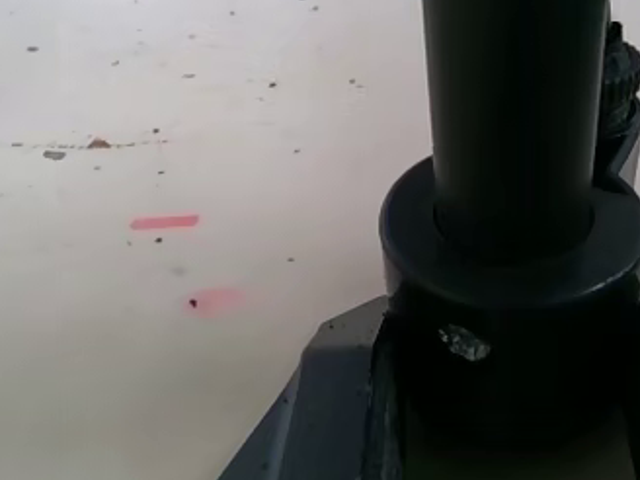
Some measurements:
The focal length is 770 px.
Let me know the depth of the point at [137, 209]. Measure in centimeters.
about 13.1 centimeters
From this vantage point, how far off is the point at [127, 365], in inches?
about 4.3 inches
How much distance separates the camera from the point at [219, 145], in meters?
about 0.138 meters
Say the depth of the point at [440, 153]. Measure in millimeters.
about 76 millimeters
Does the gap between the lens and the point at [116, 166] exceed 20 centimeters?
no
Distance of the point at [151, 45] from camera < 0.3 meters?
yes
